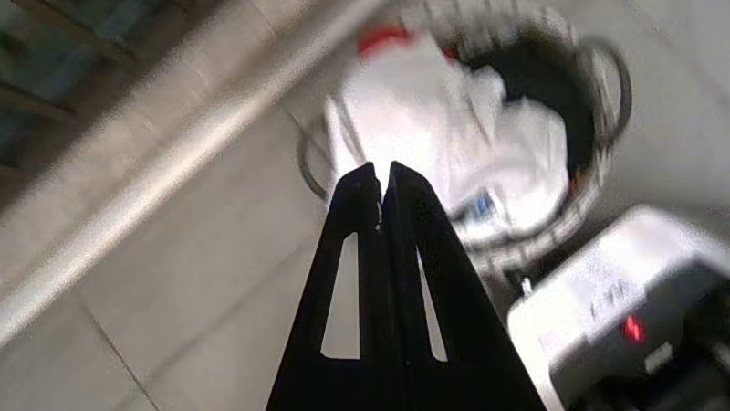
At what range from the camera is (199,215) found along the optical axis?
1.24m

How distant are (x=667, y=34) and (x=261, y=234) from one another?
2.700 feet

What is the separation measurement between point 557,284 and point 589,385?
0.15 m

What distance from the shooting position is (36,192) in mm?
992

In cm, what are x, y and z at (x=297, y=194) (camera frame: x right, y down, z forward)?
(-13.8, -2.4, 121.0)

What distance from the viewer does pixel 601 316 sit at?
0.81 m

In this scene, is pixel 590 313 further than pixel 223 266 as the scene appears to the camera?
No

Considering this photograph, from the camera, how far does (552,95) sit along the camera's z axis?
31.41 inches

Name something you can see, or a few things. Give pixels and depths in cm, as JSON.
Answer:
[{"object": "shirt", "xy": [445, 126], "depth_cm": 76.9}, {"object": "basket", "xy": [592, 173], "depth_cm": 76.3}]

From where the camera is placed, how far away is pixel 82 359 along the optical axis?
1.26 meters

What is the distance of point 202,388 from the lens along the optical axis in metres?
1.22

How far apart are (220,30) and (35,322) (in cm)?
78.8

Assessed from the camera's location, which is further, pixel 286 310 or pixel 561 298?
pixel 286 310

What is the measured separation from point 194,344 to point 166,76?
1.861ft

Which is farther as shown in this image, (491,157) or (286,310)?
(286,310)

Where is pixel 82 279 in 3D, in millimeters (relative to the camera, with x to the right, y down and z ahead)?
(-615, 160, 1265)

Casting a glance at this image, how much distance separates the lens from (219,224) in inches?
48.47

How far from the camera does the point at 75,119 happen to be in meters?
0.94
